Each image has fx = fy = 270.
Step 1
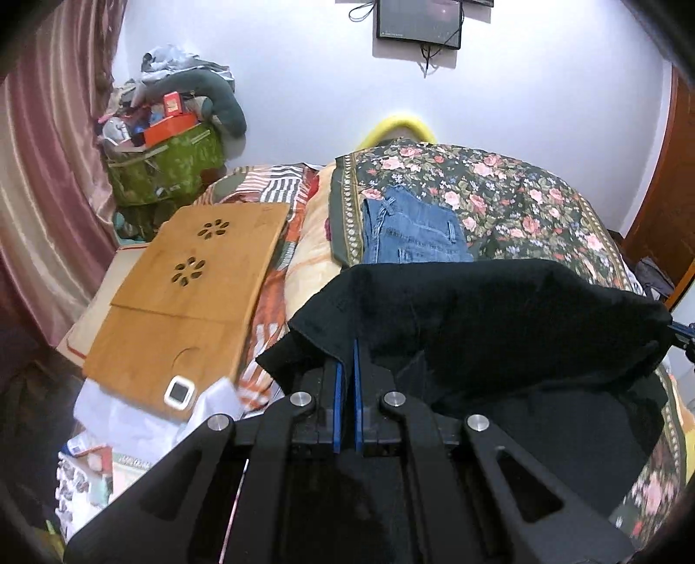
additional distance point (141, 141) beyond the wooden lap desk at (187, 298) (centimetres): 41.6
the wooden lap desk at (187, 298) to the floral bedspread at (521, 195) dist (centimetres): 77.4
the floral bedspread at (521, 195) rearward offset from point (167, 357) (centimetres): 22.2
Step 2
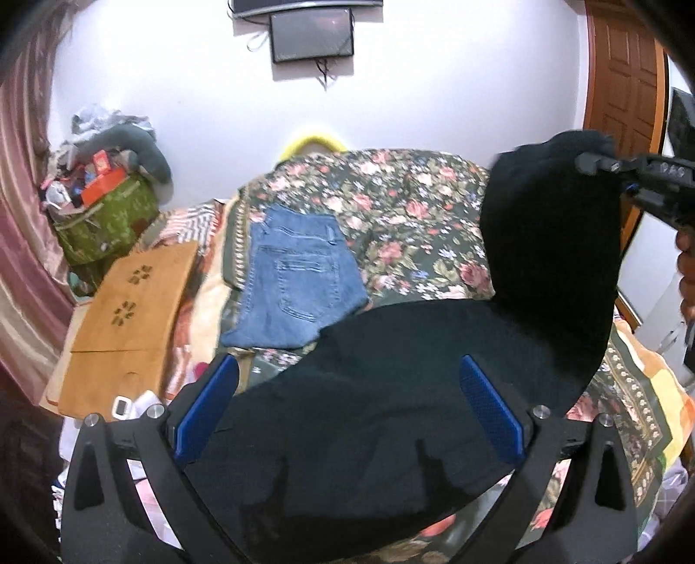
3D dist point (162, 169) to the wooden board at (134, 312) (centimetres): 111.1
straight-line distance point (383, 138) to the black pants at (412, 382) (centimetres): 146.4
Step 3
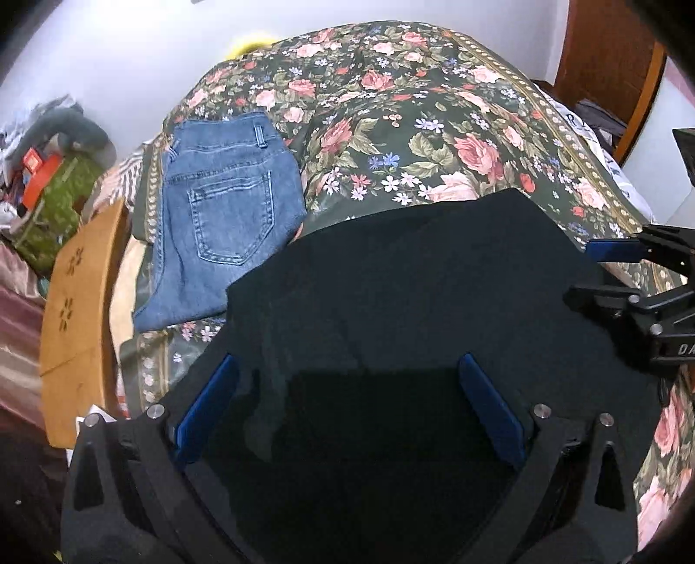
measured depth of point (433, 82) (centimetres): 30.5
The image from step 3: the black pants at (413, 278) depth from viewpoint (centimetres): 13.1
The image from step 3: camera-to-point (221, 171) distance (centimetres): 32.4
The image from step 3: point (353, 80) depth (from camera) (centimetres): 36.0
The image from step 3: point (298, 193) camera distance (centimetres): 26.0
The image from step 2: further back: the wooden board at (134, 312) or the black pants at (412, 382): wooden board
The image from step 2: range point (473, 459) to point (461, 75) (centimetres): 175.3
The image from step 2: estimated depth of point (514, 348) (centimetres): 25.4
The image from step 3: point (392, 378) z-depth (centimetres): 10.7
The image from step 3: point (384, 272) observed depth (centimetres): 13.3
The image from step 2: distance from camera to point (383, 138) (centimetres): 137.4
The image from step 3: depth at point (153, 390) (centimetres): 20.3
